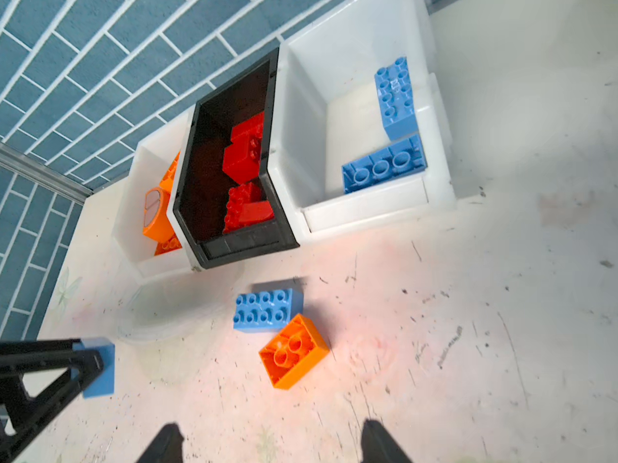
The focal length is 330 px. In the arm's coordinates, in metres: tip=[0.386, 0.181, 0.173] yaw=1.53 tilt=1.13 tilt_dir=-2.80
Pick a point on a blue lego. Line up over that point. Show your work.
Blue lego: at (265, 310)
Going straight down, the gripper lands at: (425, 450)
Gap right in the image ≈ -0.104 m
Gap up in the image ≈ 0.099 m
Image right, in the arm's axes = (cos(yaw), sin(yaw)) = (cos(1.53), sin(1.53)) = (0.041, 0.999)
Image up, in the arm's axes = (-sin(yaw), cos(yaw)) = (-0.999, 0.041)
Move = gap right * image right + gap up * image up = -0.104 * (0.041, 0.999) + 0.099 * (-0.999, 0.041) = (-0.103, -0.100) m
Target = tip + move = (0.386, 0.181) + (-0.103, -0.100) = (0.283, 0.081) m
Length of the move = sqrt((-0.103)^2 + (-0.100)^2) = 0.144 m
Lined up to begin with (within 0.02 m)? 0.144 >= 0.02, so no
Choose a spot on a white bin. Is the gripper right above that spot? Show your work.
White bin: at (328, 130)
Going straight down, the gripper lands at: (425, 450)
Gap right in the image ≈ -0.031 m
Gap up in the image ≈ 0.274 m
Image right, in the arm's axes = (cos(yaw), sin(yaw)) = (cos(1.53), sin(1.53)) = (0.041, 0.999)
Image up, in the arm's axes = (-sin(yaw), cos(yaw)) = (-0.999, 0.041)
Move = gap right * image right + gap up * image up = -0.031 * (0.041, 0.999) + 0.274 * (-0.999, 0.041) = (-0.275, -0.020) m
Target = tip + move = (0.386, 0.181) + (-0.275, -0.020) = (0.111, 0.161) m
Length of the move = sqrt((-0.275)^2 + (-0.020)^2) = 0.276 m
Lined up (within 0.02 m)? 0.276 >= 0.02, so no
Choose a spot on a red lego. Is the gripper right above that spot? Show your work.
Red lego: at (243, 154)
Going straight down, the gripper lands at: (425, 450)
Gap right in the image ≈ -0.123 m
Gap up in the image ≈ 0.271 m
Image right, in the arm's axes = (cos(yaw), sin(yaw)) = (cos(1.53), sin(1.53)) = (0.041, 0.999)
Image up, in the arm's axes = (-sin(yaw), cos(yaw)) = (-0.999, 0.041)
Move = gap right * image right + gap up * image up = -0.123 * (0.041, 0.999) + 0.271 * (-0.999, 0.041) = (-0.276, -0.112) m
Target = tip + move = (0.386, 0.181) + (-0.276, -0.112) = (0.110, 0.069) m
Length of the move = sqrt((-0.276)^2 + (-0.112)^2) = 0.298 m
Lined up (within 0.02 m)? 0.298 >= 0.02, so no
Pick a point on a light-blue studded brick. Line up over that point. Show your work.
Light-blue studded brick: at (393, 83)
Going straight down, the gripper lands at: (425, 450)
Gap right in the image ≈ 0.042 m, ignoring height (the point only appears left of the landing spot because of the viewpoint)
Gap up in the image ≈ 0.263 m
Image right, in the arm's axes = (cos(yaw), sin(yaw)) = (cos(1.53), sin(1.53)) = (0.041, 0.999)
Image up, in the arm's axes = (-sin(yaw), cos(yaw)) = (-0.999, 0.041)
Move = gap right * image right + gap up * image up = 0.042 * (0.041, 0.999) + 0.263 * (-0.999, 0.041) = (-0.261, 0.053) m
Target = tip + move = (0.386, 0.181) + (-0.261, 0.053) = (0.125, 0.234) m
Length of the move = sqrt((-0.261)^2 + 0.053^2) = 0.266 m
Lined up to begin with (within 0.02 m)? 0.266 >= 0.02, so no
